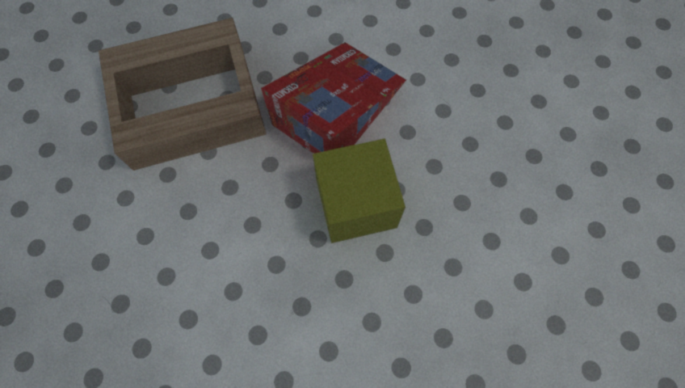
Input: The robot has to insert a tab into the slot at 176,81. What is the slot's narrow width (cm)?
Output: 3.3 cm
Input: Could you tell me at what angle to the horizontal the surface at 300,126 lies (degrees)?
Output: 90°
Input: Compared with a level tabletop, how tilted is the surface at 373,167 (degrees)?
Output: 0°
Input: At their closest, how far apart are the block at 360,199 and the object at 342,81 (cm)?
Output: 0.5 cm
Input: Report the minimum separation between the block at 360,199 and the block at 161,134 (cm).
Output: 4.3 cm
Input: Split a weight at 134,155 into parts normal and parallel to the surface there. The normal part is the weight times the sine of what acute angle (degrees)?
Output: 0°
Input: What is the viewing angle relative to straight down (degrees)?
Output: 20°
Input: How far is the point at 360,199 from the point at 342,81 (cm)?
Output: 8.3 cm
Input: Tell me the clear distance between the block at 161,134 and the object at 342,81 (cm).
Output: 0.5 cm
